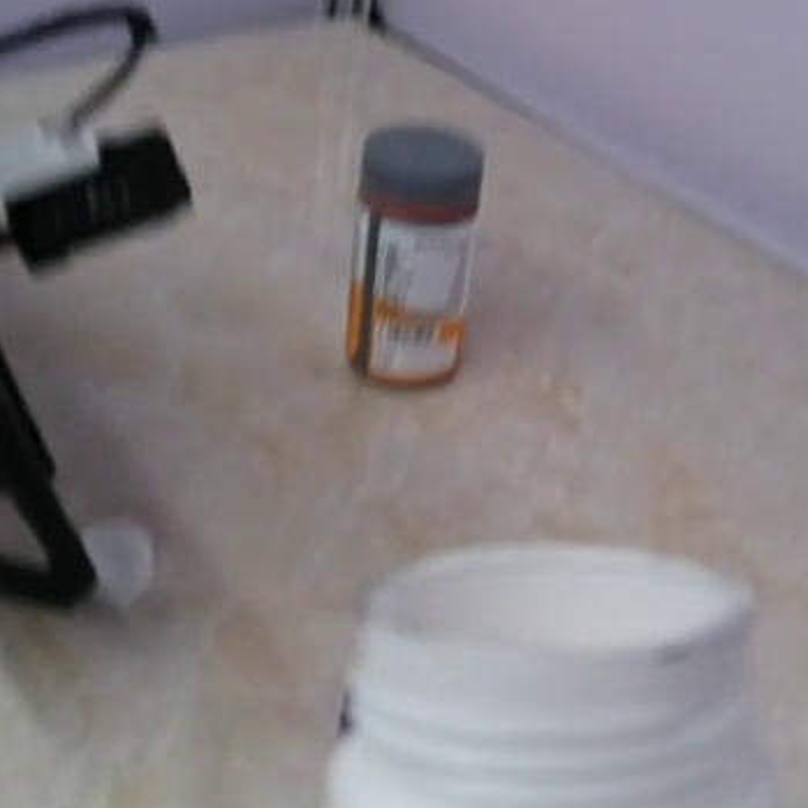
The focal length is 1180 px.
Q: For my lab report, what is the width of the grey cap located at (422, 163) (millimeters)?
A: 50 mm.
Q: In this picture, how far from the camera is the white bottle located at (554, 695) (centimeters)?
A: 5.9 cm.
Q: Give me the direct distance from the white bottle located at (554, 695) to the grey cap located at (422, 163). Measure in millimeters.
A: 431 mm.
